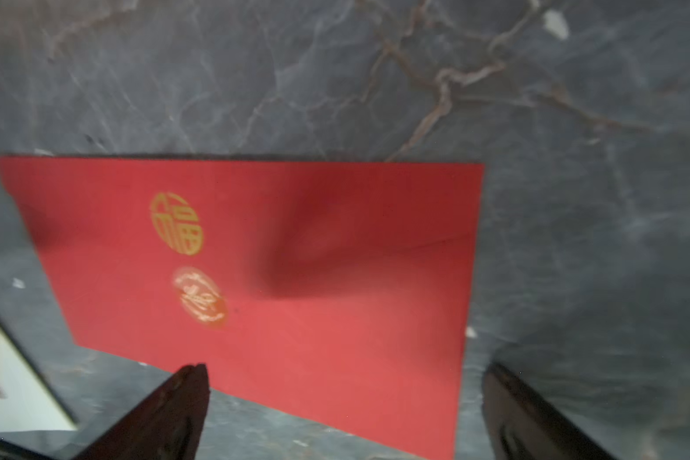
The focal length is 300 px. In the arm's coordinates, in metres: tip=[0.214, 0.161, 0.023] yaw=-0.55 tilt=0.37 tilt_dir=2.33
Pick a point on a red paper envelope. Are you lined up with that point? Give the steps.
Red paper envelope: pixel (291, 275)
Where the gripper would land: (364, 346)
Offset right in the picture ≈ -0.028 m
Offset up in the picture ≈ 0.023 m
Picture right, in the arm's axes = (cos(yaw), sin(yaw)) = (cos(-0.55), sin(-0.55)) = (0.853, -0.523)
Picture up, in the arm's axes = (-sin(yaw), cos(yaw)) = (0.523, 0.853)
Move = offset right × picture right + offset up × picture up = -0.028 × (0.853, -0.523) + 0.023 × (0.523, 0.853) = (-0.012, 0.034) m
Goal = tip + move = (0.214, 0.161) + (-0.012, 0.034) = (0.202, 0.195) m
Distance to move = √((-0.012)² + 0.034²) = 0.036 m
Lined up (within 0.02 m)? 0.036 ≥ 0.02, so no
